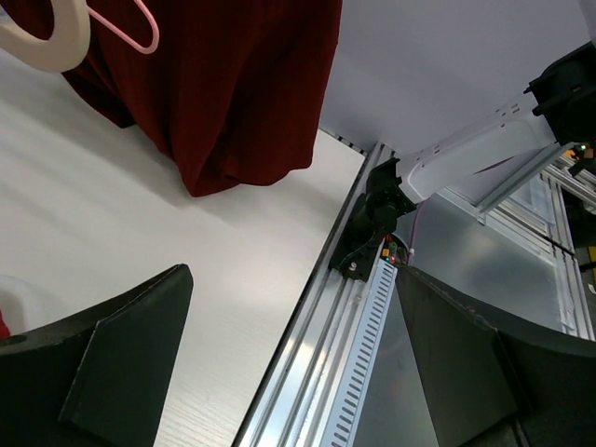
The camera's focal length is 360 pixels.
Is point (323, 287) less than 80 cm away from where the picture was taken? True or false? True.
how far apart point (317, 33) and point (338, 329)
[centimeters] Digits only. 38.9
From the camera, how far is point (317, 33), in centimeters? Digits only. 39.3
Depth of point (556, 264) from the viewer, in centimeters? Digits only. 86.7
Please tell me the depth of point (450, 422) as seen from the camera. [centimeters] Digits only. 10.0
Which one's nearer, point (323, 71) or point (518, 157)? point (323, 71)
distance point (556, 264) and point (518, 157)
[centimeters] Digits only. 29.9
